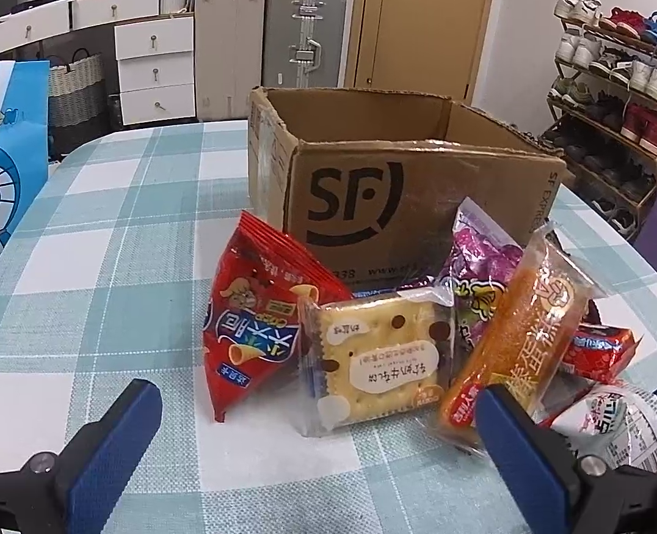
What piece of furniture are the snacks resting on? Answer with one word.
Table
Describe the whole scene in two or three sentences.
Several packaged snacks, including a red bag, a clear packet with a square cracker and a long orange packet, are grouped in front of an open cardboard box marked SF. They are on a table with a checked cloth, and two dark gripper fingers reach in from the bottom of the view. Behind the table are white drawers, a grey metal cabinet or door, a brown door and a rack full of shoes.
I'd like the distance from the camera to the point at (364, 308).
179 millimeters
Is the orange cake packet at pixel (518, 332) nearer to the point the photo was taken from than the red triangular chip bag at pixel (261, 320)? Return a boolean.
True
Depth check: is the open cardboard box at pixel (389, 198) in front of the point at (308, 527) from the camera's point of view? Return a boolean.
False
